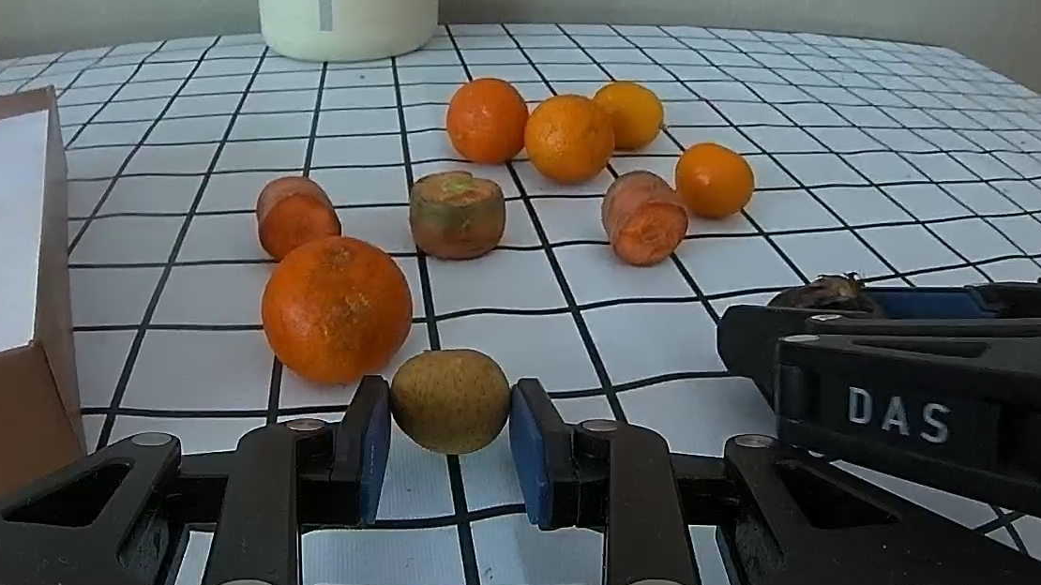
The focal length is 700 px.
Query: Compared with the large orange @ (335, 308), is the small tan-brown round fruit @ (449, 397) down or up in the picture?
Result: Down.
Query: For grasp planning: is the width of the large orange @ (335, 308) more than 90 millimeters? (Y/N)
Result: N.
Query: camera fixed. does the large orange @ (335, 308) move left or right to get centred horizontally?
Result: Right.
